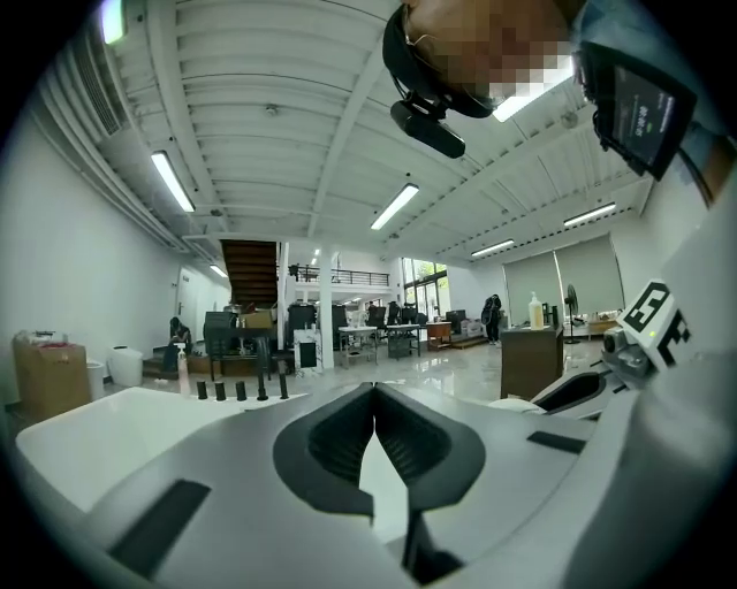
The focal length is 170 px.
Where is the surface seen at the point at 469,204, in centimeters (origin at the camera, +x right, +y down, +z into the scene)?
(174.2, -166.7, 269.2)

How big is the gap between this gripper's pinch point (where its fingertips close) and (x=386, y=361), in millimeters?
3826

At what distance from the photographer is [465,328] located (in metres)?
5.43

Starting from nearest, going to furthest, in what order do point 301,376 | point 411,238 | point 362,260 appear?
point 301,376 < point 411,238 < point 362,260

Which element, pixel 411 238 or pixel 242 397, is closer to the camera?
pixel 242 397

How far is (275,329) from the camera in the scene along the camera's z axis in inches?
132.75

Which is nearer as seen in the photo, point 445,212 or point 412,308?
point 445,212

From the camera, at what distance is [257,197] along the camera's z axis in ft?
7.49

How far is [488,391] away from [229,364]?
12.678 feet

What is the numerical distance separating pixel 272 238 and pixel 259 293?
6.171 feet

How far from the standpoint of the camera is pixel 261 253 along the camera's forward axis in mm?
3682

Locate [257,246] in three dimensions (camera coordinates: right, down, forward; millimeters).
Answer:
(-2688, -1161, 3555)

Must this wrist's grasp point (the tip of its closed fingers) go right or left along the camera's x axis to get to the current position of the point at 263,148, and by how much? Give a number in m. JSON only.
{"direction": "left", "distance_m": 1.294}

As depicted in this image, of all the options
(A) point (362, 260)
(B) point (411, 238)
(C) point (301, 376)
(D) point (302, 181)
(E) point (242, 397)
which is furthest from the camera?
(A) point (362, 260)

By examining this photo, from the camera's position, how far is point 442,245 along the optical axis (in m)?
4.49

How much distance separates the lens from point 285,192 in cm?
230.7

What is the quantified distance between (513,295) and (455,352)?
9.738 ft

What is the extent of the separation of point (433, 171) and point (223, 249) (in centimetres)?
437.7

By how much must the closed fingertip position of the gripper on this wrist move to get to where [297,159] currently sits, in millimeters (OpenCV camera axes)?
(-940, -1765, 1630)

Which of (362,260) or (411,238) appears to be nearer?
(411,238)

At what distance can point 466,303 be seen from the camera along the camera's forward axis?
221.11 inches

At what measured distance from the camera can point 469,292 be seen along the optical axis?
220.14 inches

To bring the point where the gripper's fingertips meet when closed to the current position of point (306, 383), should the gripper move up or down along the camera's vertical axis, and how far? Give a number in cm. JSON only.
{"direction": "down", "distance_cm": 128.3}

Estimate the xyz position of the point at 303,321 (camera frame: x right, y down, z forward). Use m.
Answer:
(-1.390, 0.510, 3.346)

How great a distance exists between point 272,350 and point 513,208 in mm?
5523

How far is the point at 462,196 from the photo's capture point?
228.5 centimetres

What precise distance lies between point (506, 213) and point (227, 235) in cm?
558.6
